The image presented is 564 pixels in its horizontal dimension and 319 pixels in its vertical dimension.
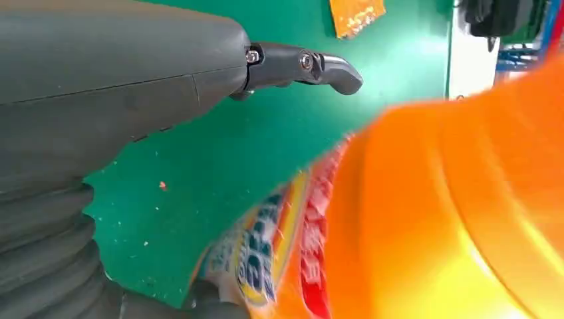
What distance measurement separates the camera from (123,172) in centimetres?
20.7

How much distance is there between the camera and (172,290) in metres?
0.254

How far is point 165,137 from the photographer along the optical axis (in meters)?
0.228
